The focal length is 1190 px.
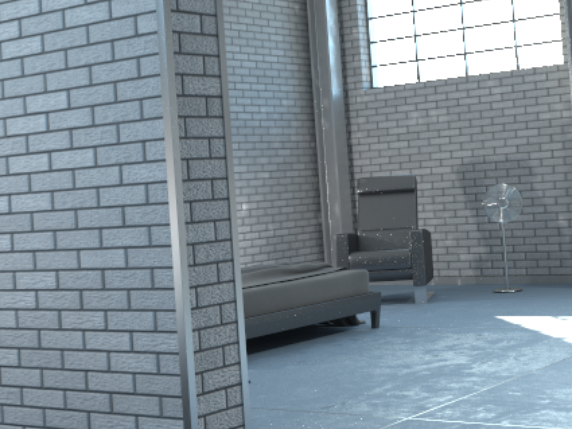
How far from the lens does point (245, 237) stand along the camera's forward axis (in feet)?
37.3

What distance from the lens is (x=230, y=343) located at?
417cm

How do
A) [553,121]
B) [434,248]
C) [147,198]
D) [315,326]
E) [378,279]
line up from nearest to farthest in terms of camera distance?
[147,198] < [315,326] < [378,279] < [553,121] < [434,248]

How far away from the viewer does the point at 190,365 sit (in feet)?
13.1

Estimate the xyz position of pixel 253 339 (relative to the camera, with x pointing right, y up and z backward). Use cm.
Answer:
(-23, -88, -844)

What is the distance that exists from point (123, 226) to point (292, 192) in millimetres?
7878

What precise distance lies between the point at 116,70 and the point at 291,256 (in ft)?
25.9

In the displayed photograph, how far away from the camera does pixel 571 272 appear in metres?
10.9

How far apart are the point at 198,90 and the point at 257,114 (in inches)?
296

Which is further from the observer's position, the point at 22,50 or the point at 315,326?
the point at 315,326

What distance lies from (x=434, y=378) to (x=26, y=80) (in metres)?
2.87

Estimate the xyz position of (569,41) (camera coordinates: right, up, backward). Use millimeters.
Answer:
(2516, 1538, -10484)

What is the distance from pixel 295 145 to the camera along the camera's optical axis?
12.1 meters

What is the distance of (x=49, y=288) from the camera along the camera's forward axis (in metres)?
4.38

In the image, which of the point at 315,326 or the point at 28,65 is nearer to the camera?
the point at 28,65

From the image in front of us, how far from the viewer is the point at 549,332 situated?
25.2 feet

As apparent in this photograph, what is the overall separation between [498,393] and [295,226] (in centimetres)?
641

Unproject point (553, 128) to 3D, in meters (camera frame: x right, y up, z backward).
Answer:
(2.47, 0.79, -10.95)

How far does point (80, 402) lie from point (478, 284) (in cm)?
764

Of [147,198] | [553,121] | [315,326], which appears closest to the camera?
[147,198]

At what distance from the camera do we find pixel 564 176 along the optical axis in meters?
10.9

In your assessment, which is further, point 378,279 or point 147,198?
point 378,279

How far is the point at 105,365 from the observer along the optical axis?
4.22 metres
